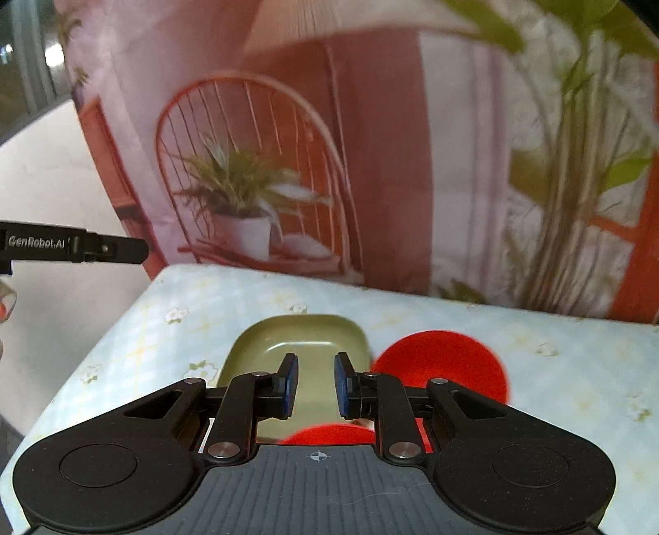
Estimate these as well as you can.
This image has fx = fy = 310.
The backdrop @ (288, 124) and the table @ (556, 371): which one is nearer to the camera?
The table is closer to the camera.
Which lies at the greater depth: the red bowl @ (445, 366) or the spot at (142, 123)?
I think the spot at (142, 123).
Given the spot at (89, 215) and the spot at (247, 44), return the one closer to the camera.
The spot at (247, 44) sits closer.
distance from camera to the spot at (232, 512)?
Approximately 39 millimeters.
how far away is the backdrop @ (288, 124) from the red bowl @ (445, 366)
Close to 347 millimeters.
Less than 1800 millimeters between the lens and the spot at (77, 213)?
yep
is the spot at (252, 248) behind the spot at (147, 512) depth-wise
yep
